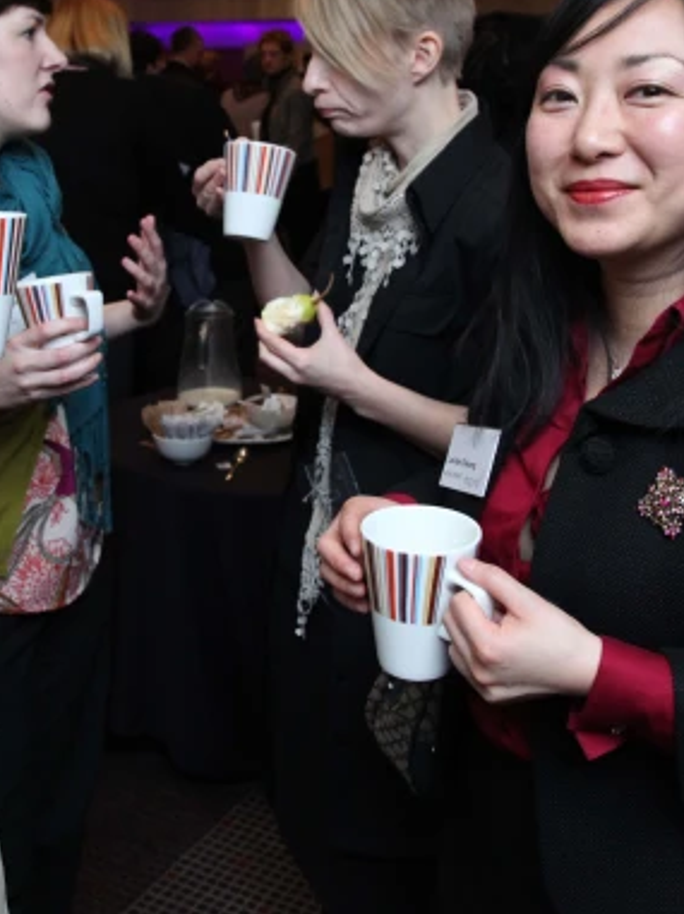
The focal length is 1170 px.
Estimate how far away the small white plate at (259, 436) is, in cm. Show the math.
Opposite edges: (217, 437), (293, 437)
Real span ≈ 19.1 cm
Span in pixels = 293 − 217 = 76 px
Distance from the camera = focal length × real span / span in pixels = 1170 × 19.1 / 76 = 294.0 cm
